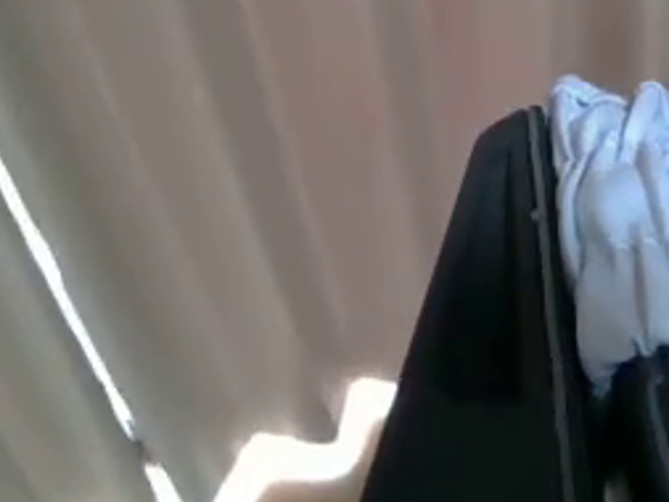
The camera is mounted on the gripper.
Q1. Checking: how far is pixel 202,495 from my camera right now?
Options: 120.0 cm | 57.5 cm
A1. 120.0 cm

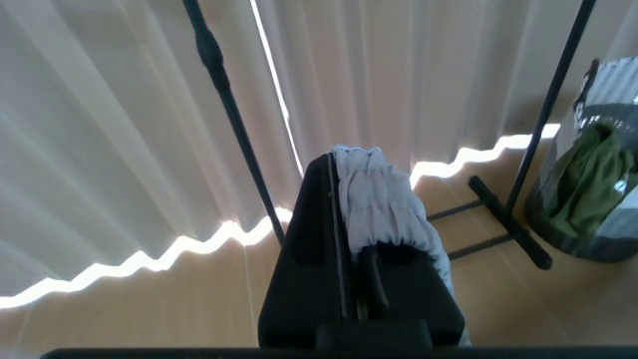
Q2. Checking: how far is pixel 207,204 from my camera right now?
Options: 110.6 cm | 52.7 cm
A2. 110.6 cm

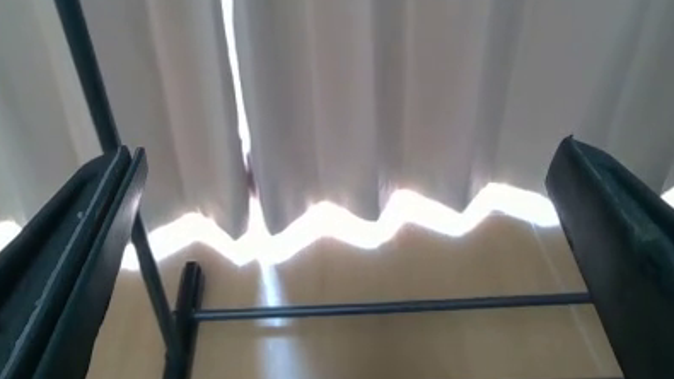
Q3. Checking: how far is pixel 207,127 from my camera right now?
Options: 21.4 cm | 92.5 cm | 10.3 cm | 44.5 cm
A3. 92.5 cm

